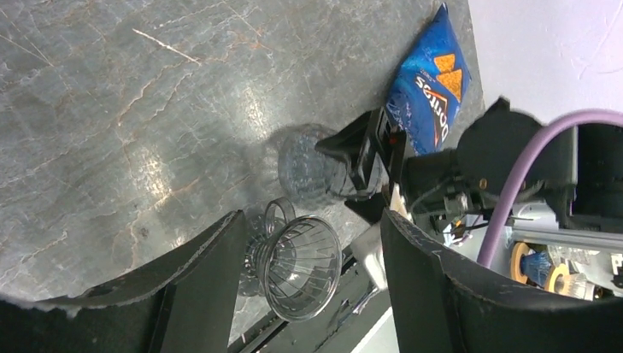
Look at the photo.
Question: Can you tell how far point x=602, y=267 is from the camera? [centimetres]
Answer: 119.4 cm

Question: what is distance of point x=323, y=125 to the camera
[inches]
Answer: 19.7 in

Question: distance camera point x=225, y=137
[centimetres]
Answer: 39.8 cm

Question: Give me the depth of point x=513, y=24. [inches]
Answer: 32.2 in

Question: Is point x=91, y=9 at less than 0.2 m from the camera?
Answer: no

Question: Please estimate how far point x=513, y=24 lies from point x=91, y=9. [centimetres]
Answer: 84.5 cm

